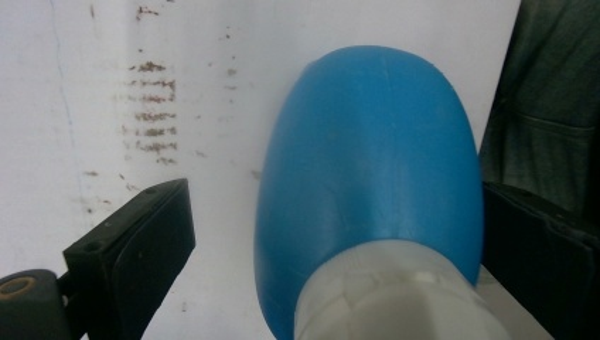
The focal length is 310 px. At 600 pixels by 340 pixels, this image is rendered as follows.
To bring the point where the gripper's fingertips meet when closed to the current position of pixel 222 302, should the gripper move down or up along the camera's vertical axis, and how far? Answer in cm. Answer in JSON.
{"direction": "down", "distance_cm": 10.8}

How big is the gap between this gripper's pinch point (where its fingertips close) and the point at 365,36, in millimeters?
135

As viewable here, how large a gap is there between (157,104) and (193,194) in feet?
0.233

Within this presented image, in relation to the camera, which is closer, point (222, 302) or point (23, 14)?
point (23, 14)

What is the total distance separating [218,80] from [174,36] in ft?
0.128

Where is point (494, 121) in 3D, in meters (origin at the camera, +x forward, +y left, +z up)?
(0.389, -0.248, 0.063)

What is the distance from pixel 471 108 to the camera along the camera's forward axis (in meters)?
0.216

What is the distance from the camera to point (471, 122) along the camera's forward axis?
0.722 ft

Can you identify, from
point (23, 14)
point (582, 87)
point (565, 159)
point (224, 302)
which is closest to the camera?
point (23, 14)

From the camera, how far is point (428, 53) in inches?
8.10

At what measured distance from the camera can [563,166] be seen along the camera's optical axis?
1.112 ft

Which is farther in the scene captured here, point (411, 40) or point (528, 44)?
point (528, 44)

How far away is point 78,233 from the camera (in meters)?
0.247

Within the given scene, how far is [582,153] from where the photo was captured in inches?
12.78

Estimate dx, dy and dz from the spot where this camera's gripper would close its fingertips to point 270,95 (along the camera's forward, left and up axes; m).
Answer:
(0.101, 0.030, 0.059)

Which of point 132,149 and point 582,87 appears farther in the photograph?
point 582,87

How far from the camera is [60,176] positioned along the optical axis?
23.2 cm

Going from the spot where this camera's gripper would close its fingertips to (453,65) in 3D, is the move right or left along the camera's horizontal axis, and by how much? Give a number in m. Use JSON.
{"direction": "right", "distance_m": 0.095}

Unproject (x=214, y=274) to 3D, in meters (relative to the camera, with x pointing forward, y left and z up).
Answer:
(0.258, 0.072, -0.087)

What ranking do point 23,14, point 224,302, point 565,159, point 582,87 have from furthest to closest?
point 565,159
point 582,87
point 224,302
point 23,14

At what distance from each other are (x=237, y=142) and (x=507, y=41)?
19.7cm

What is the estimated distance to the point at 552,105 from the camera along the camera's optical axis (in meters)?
0.333

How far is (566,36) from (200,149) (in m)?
0.364

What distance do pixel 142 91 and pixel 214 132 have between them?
5.6cm

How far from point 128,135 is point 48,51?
0.237 feet

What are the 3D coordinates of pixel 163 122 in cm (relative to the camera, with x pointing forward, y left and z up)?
(22.0, 9.8, 3.4)

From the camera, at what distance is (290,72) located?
0.210 metres
